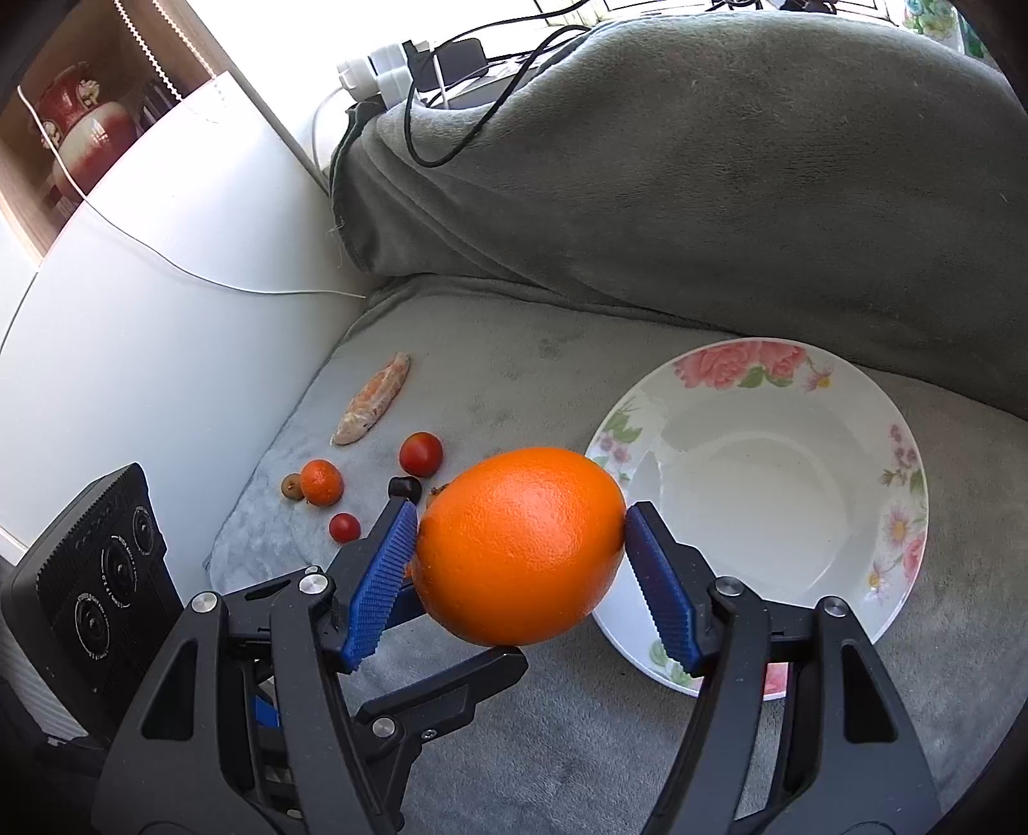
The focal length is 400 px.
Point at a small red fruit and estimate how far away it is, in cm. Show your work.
Location: (423, 450)
Endpoints: (412, 474), (431, 434)
Apparent size = √((431 − 412)² + (474 − 434)²) = 44 px
Physical size ≈ 3.2 cm
Distance = focal length × physical size / apparent size = 400 × 3.2 / 44 = 29.1 cm
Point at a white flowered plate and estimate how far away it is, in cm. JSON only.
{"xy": [772, 456], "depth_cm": 17.7}
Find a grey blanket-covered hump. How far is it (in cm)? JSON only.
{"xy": [811, 178], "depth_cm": 11.6}
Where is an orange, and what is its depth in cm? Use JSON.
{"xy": [519, 543], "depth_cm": 10.2}
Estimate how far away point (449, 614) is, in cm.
10.3
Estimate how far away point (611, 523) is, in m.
0.11
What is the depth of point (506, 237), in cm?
28.8
